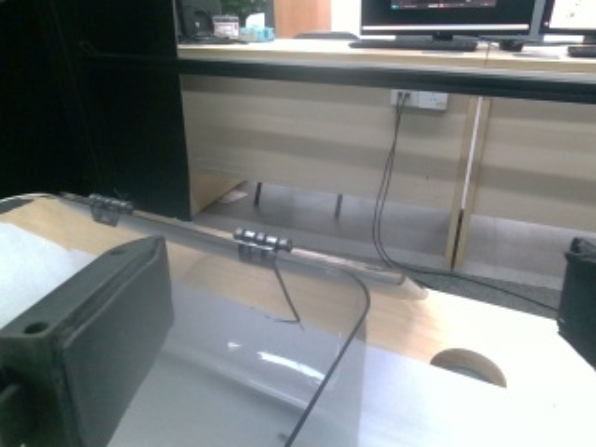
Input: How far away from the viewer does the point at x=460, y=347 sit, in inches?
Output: About 11.2 inches
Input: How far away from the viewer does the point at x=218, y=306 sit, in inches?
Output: About 9.2 inches
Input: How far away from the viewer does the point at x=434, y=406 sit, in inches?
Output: About 8.5 inches
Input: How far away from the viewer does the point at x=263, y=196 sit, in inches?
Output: About 83.2 inches
